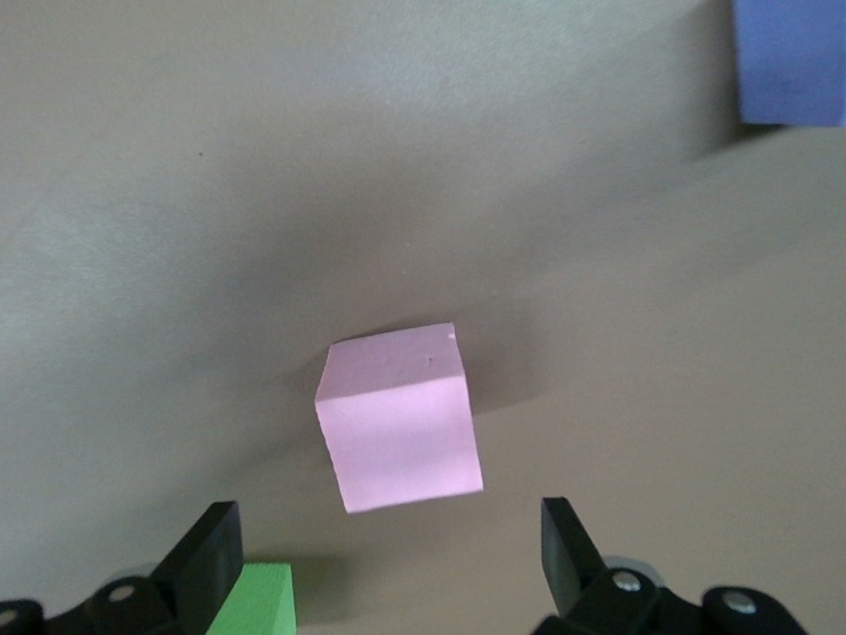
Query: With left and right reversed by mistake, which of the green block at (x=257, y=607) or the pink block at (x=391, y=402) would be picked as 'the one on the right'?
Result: the green block
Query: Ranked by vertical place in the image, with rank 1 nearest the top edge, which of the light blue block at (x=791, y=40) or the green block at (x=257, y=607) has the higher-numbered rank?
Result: the green block
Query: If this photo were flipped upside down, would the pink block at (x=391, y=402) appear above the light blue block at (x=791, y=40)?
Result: yes
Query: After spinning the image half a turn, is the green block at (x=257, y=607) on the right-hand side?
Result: yes
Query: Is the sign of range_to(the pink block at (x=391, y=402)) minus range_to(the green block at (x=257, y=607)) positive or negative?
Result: negative
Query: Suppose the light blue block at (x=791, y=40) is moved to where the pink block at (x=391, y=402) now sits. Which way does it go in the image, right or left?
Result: left
